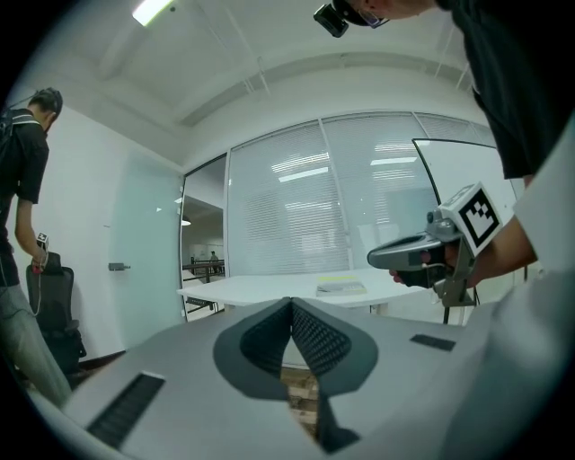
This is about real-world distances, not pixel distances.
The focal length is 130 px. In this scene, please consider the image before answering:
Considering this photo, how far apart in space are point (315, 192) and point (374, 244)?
0.59 metres

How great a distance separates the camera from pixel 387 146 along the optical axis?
0.90m

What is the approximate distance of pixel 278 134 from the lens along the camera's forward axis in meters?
1.23

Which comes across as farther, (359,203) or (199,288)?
(359,203)

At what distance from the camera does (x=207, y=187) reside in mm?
2106

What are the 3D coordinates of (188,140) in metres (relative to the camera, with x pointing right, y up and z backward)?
(-1.665, 1.491, -1.699)

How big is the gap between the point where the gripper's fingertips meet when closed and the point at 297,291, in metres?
0.50

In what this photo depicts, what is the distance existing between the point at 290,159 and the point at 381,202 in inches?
33.36

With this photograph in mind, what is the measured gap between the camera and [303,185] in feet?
3.58

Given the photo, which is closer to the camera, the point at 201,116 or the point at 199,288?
the point at 199,288

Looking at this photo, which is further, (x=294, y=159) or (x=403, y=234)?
(x=294, y=159)

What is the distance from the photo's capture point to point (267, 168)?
1211 millimetres

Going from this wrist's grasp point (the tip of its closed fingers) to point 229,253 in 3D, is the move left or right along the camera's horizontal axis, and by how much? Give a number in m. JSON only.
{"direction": "left", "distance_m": 0.564}

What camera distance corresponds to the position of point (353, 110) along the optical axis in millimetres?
985

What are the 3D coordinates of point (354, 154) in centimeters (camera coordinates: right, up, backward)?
(55.0, 64.0, -98.4)

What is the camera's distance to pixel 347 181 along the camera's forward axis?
98.3 cm

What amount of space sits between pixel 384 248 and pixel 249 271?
112.4cm

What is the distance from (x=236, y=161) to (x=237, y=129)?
1.617 ft

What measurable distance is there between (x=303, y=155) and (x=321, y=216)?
58.1 cm

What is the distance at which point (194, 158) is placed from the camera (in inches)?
61.25

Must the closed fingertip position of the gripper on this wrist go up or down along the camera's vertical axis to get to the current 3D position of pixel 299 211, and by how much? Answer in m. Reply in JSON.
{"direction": "up", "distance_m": 0.203}

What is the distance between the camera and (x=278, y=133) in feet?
4.02

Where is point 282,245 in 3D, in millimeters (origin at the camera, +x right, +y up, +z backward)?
(-49, -124, -1081)

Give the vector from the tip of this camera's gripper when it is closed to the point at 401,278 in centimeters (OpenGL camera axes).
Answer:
(17.5, -2.6, -6.7)

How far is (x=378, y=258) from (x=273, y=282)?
28.08 inches

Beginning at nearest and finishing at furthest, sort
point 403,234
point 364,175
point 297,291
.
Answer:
point 297,291, point 403,234, point 364,175

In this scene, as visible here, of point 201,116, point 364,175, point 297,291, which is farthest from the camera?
point 201,116
